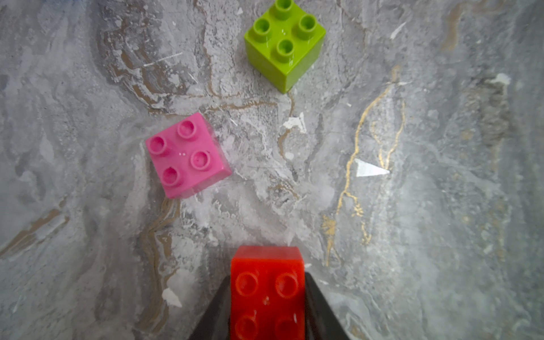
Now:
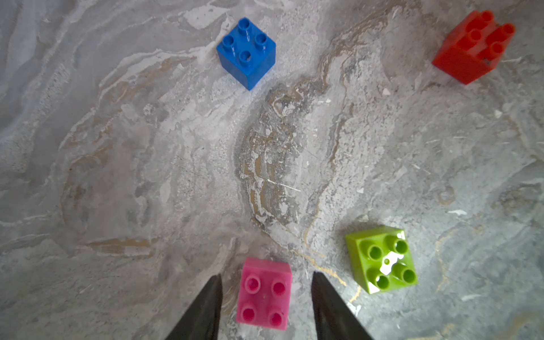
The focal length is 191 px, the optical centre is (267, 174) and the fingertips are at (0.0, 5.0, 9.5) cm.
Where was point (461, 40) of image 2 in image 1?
out of view
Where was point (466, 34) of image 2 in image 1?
out of view
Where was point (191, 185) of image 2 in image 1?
[70, 124]
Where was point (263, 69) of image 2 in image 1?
out of view
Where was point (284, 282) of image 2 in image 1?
[190, 120]
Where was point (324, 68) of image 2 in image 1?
out of view
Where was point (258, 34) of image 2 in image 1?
out of view
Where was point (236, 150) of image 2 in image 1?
[97, 61]
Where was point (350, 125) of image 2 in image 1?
out of view
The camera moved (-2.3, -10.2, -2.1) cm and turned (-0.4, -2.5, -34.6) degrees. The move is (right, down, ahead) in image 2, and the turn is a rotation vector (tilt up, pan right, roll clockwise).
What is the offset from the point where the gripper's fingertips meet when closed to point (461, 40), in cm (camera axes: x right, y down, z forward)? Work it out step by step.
In image 1: out of view, so can't triangulate
Depth ≈ 13.6 cm
Right of the camera ≈ 13.9 cm
Down from the camera ≈ -8.9 cm
Offset = (right, down, depth) - fingertips = (13.9, -8.9, 13.6) - (0.0, 5.0, 9.5) = (13.9, -13.9, 4.1) cm
Is that point where the fingertips would close? no
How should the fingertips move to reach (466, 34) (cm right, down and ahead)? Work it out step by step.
In image 1: out of view, so can't triangulate
Depth ≈ 13.4 cm
Right of the camera ≈ 14.1 cm
Down from the camera ≈ -9.2 cm
Offset = (right, down, depth) - fingertips = (14.1, -9.2, 13.4) - (0.0, 5.0, 9.5) = (14.1, -14.2, 3.9) cm
Is that point where the fingertips would close? no
